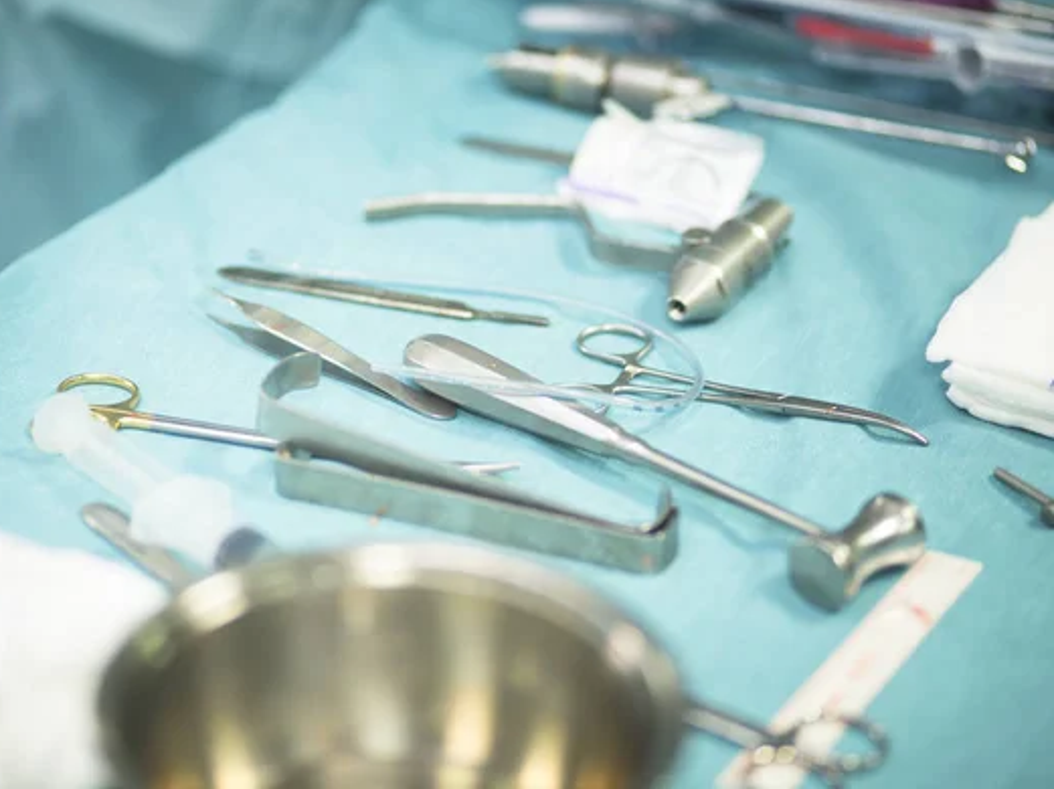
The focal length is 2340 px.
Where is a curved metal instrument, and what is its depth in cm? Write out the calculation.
Pixel: (717, 389)
Edges: (575, 344), (927, 442)
Size in pixels = √((927 - 575)² + (442 - 344)²) = 365 px
True size ≈ 14.5 cm
Depth = focal length · true size / size in pixels = 2340 · 14.5 / 365 = 93.0 cm
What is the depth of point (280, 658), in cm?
73.1
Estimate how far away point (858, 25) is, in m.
1.239
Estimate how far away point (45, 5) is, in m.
1.372
